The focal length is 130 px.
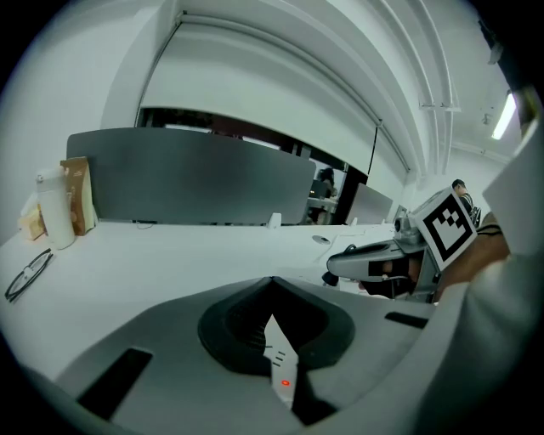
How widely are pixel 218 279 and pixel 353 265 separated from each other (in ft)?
0.68

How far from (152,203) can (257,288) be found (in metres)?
0.35

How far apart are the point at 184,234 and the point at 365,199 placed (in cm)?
87.8

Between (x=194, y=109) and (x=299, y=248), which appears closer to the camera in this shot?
(x=299, y=248)

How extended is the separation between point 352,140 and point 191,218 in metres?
1.18

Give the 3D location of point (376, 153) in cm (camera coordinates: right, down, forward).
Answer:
(111.6, -66.2, 102.3)

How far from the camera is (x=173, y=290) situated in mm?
152

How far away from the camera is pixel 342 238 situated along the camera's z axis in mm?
489

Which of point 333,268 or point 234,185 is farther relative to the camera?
point 234,185

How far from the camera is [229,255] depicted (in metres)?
0.27

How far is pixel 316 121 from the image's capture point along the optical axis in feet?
2.17

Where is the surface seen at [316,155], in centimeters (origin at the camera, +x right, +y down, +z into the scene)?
(32.8, -43.0, 81.2)

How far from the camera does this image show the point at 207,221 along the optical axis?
0.34m

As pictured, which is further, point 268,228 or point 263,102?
point 263,102

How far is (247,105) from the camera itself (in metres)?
0.49

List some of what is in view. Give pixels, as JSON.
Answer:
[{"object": "strip", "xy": [278, 349]}]

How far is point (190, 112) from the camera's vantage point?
1.480ft

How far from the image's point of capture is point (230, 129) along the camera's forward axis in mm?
575
